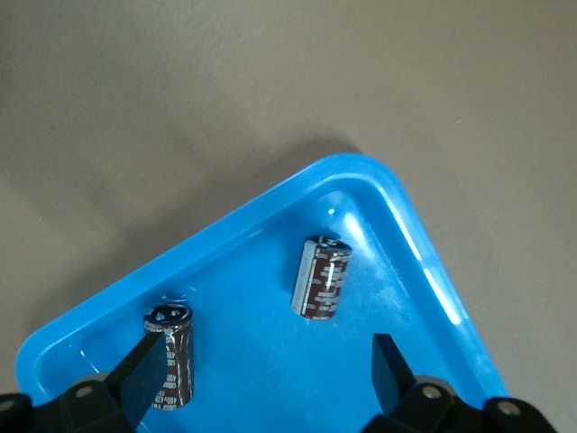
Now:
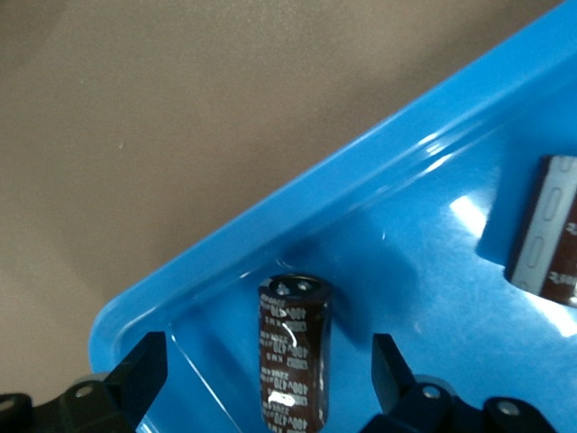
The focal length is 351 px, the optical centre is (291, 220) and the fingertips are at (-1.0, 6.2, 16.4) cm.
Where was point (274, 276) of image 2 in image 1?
[155, 307]
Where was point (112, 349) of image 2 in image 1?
[35, 365]
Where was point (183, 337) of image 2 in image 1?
[89, 351]
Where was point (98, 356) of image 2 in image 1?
[24, 372]
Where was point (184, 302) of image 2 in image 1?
[93, 326]
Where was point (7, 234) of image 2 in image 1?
out of view
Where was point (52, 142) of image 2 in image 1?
out of view
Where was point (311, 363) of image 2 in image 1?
[178, 361]
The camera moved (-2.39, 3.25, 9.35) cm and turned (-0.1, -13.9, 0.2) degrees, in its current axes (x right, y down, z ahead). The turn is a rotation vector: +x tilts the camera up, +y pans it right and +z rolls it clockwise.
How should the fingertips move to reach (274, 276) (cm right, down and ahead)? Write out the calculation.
In image 1: (155, 307)
Lens distortion: small
With the camera's turn undone = (155, 307) rotated by (0.1, 13.9, -0.2) degrees = (246, 301)
Disparity in x = 246 - 274 = -28 px
Pixels from centre = 246 - 291 = -45 px
Depth = (focal length · move right - pixels from centre · move ahead) / disparity = (351 · (-2.39) - (-45) · 9.35) / (-28) = (-838.89 - (-420.75)) / (-28) = -418.14 / (-28) = 14.9 cm
Right of the camera = (x - centre x) · depth / focal length = (274 - 291) · 14.9 / 351 = -0.7 cm
Down from the camera = (y - centre y) · depth / focal length = (276 - 220) · 14.9 / 351 = 2.4 cm
From the fingertips = (right, down, depth) - fingertips = (-0.7, 2.4, 14.9) - (-1.0, 6.2, 16.4) = (0.3, -3.8, -1.5) cm
Between the fingers? no
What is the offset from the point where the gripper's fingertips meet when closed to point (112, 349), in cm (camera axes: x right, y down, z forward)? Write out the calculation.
In image 1: (35, 365)
Lens distortion: small
With the camera's turn undone = (35, 365) rotated by (0.1, 13.9, -0.2) degrees = (148, 347)
Disparity in x = 148 - 112 = 36 px
Pixels from centre = 148 - 291 = -143 px
Depth = (focal length · move right - pixels from centre · move ahead) / disparity = (351 · (-2.39) - (-143) · 9.35) / 36 = (-838.89 - (-1337.05)) / 36 = 498.16 / 36 = 13.8 cm
Right of the camera = (x - centre x) · depth / focal length = (112 - 291) · 13.8 / 351 = -7.0 cm
Down from the camera = (y - centre y) · depth / focal length = (349 - 220) · 13.8 / 351 = 5.1 cm
From the fingertips = (right, down, depth) - fingertips = (-7.0, 5.1, 13.8) - (-1.0, 6.2, 16.4) = (-6.0, -1.1, -2.6) cm
Between the fingers? no
